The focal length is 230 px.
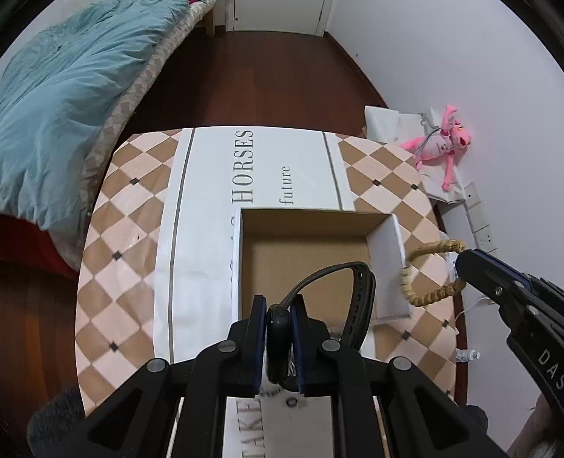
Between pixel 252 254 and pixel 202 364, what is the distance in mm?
215

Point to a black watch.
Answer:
(354, 298)

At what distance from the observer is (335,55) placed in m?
1.482

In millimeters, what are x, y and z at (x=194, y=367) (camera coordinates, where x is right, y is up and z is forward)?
(-28, -44, 60)

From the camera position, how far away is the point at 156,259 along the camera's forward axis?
10.16 inches

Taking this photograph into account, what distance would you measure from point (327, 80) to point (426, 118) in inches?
29.58

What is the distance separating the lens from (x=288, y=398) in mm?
213

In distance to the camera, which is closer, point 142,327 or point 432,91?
point 142,327

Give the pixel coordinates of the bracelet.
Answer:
(422, 283)

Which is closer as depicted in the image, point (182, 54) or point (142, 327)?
point (142, 327)

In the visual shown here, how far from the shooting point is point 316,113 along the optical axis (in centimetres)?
108.2

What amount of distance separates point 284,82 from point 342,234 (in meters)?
1.250

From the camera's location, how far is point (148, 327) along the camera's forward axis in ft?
0.732

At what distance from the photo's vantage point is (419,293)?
0.286 m

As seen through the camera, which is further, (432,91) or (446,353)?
(432,91)

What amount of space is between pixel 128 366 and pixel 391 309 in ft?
1.067

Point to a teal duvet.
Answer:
(48, 98)

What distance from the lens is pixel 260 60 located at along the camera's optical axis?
1.283 metres

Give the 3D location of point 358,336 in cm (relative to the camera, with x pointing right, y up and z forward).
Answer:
(4.0, -5.4, 10.4)

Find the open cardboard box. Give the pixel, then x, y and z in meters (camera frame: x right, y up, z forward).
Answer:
(305, 226), at (0.027, 0.003, 0.267)

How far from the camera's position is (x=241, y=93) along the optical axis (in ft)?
3.550

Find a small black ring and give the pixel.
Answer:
(292, 401)
